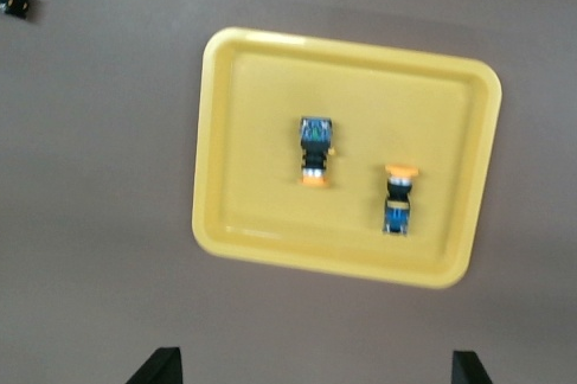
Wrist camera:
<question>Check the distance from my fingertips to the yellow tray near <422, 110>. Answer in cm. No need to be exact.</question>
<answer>41 centimeters from the fingertips.</answer>
